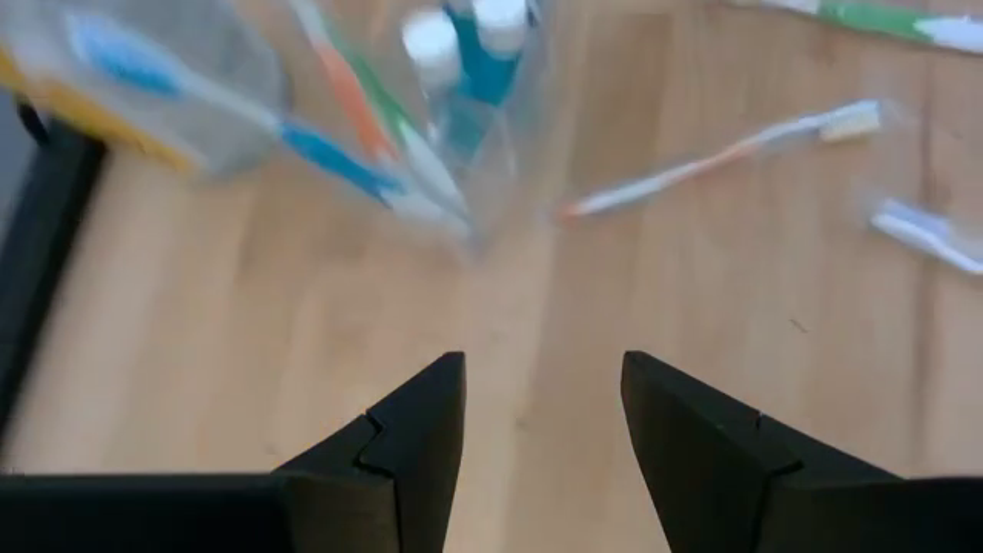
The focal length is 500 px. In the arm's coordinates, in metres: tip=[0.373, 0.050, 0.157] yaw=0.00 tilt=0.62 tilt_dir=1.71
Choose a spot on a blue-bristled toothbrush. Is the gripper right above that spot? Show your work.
Blue-bristled toothbrush: at (114, 51)
Spot straight below the gripper: (546, 394)
Offset right in the image ~ -0.118 m
Offset up in the image ~ 0.090 m
Image right, in the arm's axes = (cos(yaw), sin(yaw)) = (cos(0.00), sin(0.00)) = (1.000, 0.000)
Image up, in the arm's axes = (-sin(yaw), cos(yaw)) = (0.000, 1.000)
Move = offset right * image right + offset up * image up = -0.118 * (1.000, 0.000) + 0.090 * (0.000, 1.000) = (-0.118, 0.090) m
Target = tip + move = (0.373, 0.050) + (-0.118, 0.090) = (0.255, 0.140) m
Length of the move = sqrt((-0.118)**2 + 0.090**2) = 0.148 m
Lined up (within 0.02 m)? 0.148 >= 0.02, so no
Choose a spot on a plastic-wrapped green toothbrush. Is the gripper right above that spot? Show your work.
Plastic-wrapped green toothbrush: at (946, 31)
Spot straight below the gripper: (546, 394)
Offset right in the image ~ 0.225 m
Offset up in the image ~ 0.191 m
Image right, in the arm's axes = (cos(yaw), sin(yaw)) = (cos(0.00), sin(0.00)) = (1.000, 0.000)
Image up, in the arm's axes = (-sin(yaw), cos(yaw)) = (0.000, 1.000)
Move = offset right * image right + offset up * image up = 0.225 * (1.000, 0.000) + 0.191 * (0.000, 1.000) = (0.225, 0.191) m
Target = tip + move = (0.373, 0.050) + (0.225, 0.191) = (0.598, 0.241) m
Length of the move = sqrt(0.225**2 + 0.191**2) = 0.295 m
Lined up (within 0.02 m)? 0.295 >= 0.02, so no
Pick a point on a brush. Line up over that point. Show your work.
Brush: at (837, 125)
Spot straight below the gripper: (546, 394)
Offset right in the image ~ 0.161 m
Offset up in the image ~ 0.139 m
Image right, in the arm's axes = (cos(yaw), sin(yaw)) = (cos(0.00), sin(0.00)) = (1.000, 0.000)
Image up, in the arm's axes = (-sin(yaw), cos(yaw)) = (0.000, 1.000)
Move = offset right * image right + offset up * image up = 0.161 * (1.000, 0.000) + 0.139 * (0.000, 1.000) = (0.161, 0.139) m
Target = tip + move = (0.373, 0.050) + (0.161, 0.139) = (0.534, 0.189) m
Length of the move = sqrt(0.161**2 + 0.139**2) = 0.213 m
Lined up before moving (within 0.02 m)? 0.213 >= 0.02, so no
